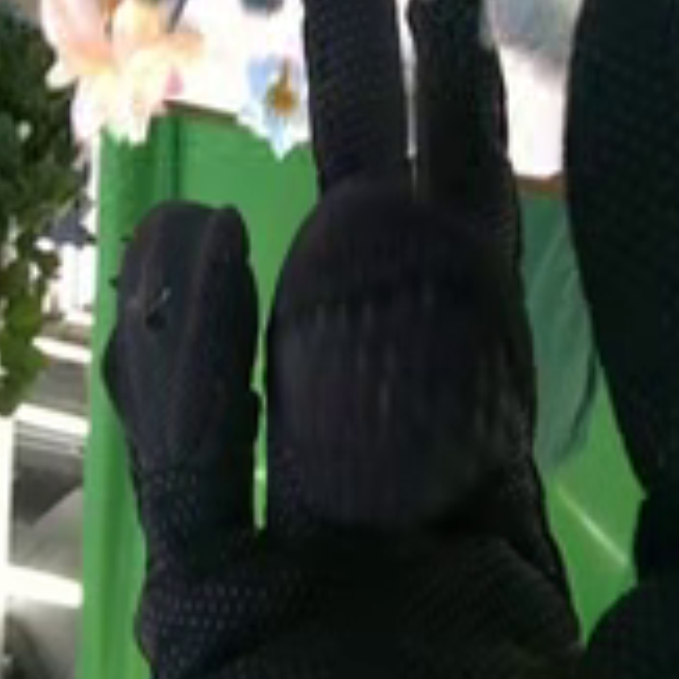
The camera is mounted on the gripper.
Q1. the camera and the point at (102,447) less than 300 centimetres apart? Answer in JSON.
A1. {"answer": true}

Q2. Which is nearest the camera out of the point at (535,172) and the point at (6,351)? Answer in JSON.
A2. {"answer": "point at (535,172)"}

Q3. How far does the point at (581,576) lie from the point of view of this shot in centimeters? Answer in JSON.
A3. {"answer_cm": 135}

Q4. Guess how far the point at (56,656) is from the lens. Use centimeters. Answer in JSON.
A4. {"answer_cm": 244}

